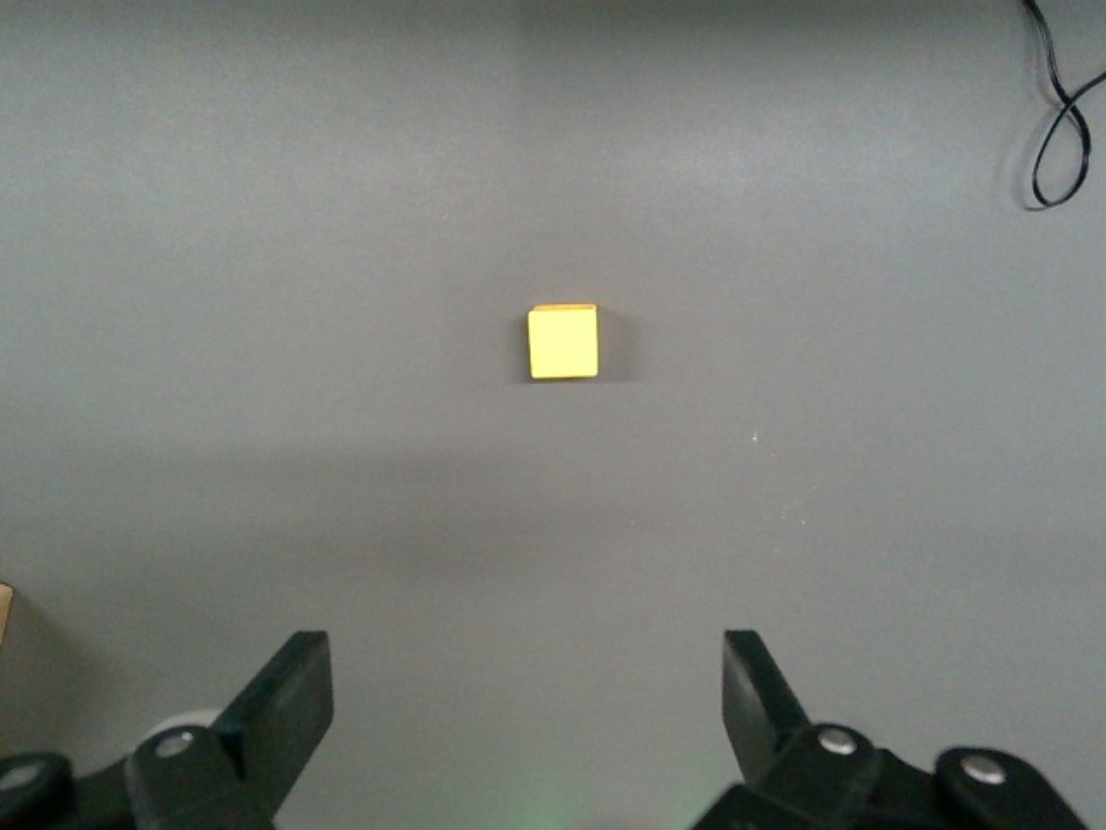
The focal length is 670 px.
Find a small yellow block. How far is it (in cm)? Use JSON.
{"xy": [562, 329], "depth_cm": 49.9}
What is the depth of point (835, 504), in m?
0.570
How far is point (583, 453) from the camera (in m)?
0.571
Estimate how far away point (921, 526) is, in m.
0.570
